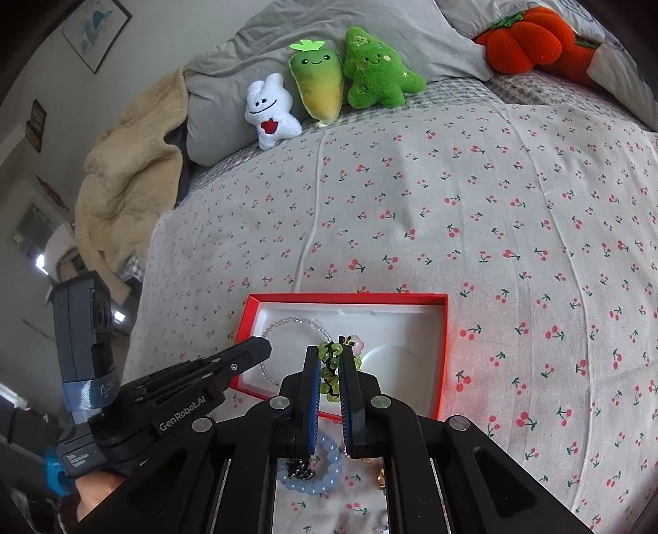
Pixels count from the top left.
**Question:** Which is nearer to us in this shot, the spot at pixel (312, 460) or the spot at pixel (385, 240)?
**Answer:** The spot at pixel (312, 460)

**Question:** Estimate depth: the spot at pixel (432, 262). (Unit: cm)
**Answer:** 22.2 centimetres

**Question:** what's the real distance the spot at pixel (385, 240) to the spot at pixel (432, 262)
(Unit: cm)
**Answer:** 5.9 centimetres

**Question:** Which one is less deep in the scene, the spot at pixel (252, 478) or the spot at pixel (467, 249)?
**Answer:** The spot at pixel (252, 478)

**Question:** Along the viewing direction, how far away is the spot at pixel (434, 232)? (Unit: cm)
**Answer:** 24.4 centimetres

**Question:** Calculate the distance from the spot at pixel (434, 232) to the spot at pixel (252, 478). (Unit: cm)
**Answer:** 25.8 centimetres

